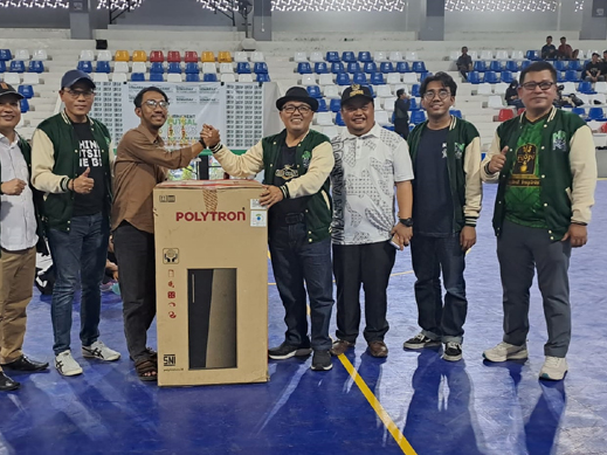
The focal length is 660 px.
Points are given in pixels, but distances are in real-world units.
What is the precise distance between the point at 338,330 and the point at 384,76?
1422 centimetres

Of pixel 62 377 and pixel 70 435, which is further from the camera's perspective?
pixel 62 377

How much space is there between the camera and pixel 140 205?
12.5ft

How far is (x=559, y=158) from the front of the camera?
3.89 metres

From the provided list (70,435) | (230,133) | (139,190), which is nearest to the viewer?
(70,435)

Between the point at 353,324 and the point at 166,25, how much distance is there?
17.7 meters

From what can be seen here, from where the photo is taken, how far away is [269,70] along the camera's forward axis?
1765cm

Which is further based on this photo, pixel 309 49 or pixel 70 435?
pixel 309 49

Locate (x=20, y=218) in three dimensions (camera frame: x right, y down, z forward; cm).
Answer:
(-164, -5, 377)

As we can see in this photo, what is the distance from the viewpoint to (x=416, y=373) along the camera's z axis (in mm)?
4075

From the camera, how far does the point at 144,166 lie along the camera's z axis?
152 inches

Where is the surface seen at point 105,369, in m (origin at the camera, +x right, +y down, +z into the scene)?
(-1.23, 0.88, 4.09)

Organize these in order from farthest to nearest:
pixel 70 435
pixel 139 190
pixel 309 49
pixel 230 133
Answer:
pixel 309 49 → pixel 230 133 → pixel 139 190 → pixel 70 435

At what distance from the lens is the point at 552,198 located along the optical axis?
390 centimetres

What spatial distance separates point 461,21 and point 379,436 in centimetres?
2085

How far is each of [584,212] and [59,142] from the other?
305 cm

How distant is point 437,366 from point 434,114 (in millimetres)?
1589

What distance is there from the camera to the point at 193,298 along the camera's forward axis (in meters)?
3.81

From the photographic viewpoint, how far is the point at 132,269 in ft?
12.7

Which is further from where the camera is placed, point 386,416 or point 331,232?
point 331,232

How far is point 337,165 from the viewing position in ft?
13.8

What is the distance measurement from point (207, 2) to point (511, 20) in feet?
33.0

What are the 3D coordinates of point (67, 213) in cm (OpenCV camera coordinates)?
(-139, -8, 385)
